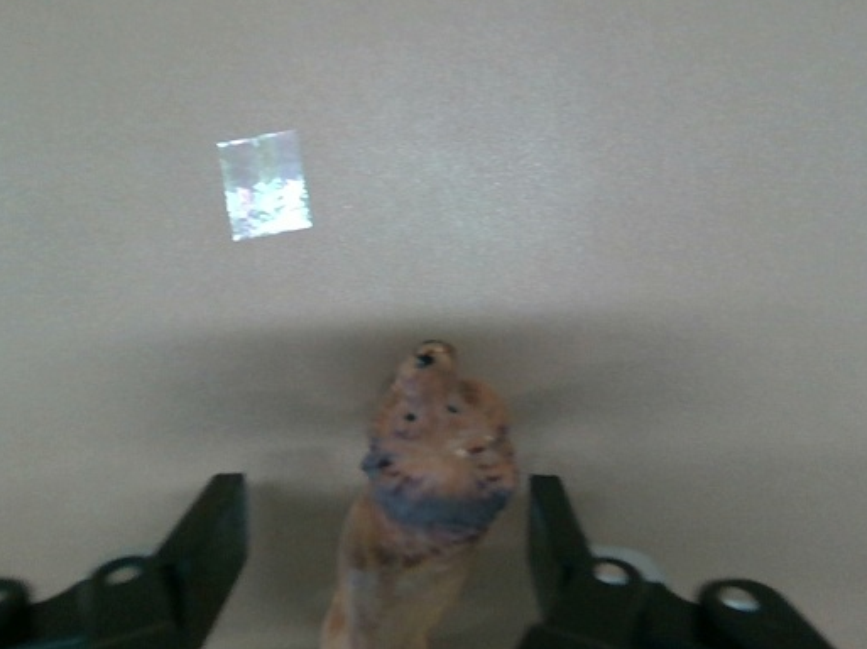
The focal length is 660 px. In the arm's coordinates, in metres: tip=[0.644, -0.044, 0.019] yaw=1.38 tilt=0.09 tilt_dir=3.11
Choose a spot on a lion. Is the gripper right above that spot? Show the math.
Lion: pixel (426, 494)
Going straight down, the gripper lands at: (386, 503)
Gap right in the picture: about 0.012 m
Gap up in the picture: about 0.013 m
Picture right, in the arm's axes = (cos(yaw), sin(yaw)) = (cos(1.38), sin(1.38)) = (0.190, 0.982)
Picture up, in the arm's axes = (-sin(yaw), cos(yaw)) = (-0.982, 0.190)
Move = gap right * picture right + gap up * picture up = 0.012 * (0.190, 0.982) + 0.013 * (-0.982, 0.190) = (-0.010, 0.014) m
Goal = tip + move = (0.644, -0.044) + (-0.010, 0.014) = (0.634, -0.030) m
Distance to move = sqrt((-0.010)^2 + 0.014^2) = 0.017 m
Lined up (within 0.02 m)? 0.017 < 0.02, so yes
